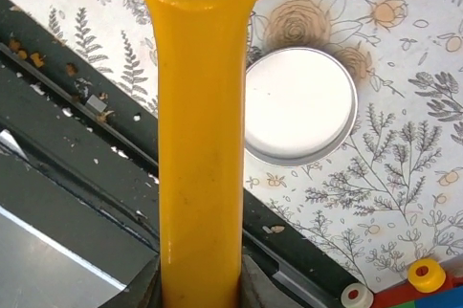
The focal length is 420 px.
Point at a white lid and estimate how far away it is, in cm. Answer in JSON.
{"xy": [299, 87], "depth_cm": 28.1}
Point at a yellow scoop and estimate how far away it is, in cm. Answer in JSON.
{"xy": [201, 7], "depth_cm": 9.6}
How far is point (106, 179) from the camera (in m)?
0.341
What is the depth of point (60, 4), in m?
0.267
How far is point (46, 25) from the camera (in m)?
0.276
